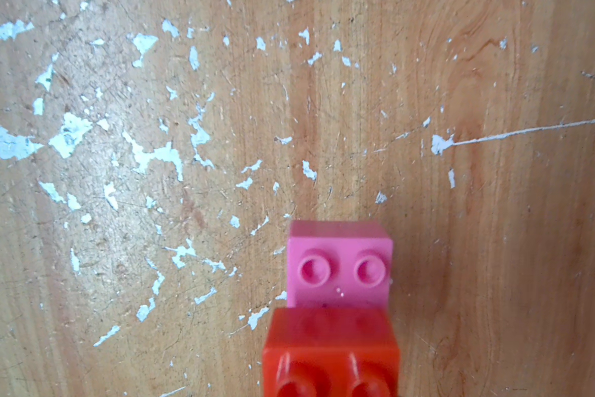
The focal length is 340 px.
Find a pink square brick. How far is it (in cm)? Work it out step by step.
Position in the image: (339, 265)
Edges: (287, 263), (391, 266)
Apparent size = √((391 - 287)² + (266 - 263)²) = 104 px
Physical size ≈ 2.8 cm
Distance from the camera = focal length × physical size / apparent size = 340 × 2.8 / 104 = 9.2 cm
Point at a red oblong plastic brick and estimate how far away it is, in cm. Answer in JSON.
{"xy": [329, 349], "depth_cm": 7.6}
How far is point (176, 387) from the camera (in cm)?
21.6
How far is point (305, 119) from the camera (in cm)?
18.4
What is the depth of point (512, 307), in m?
0.23
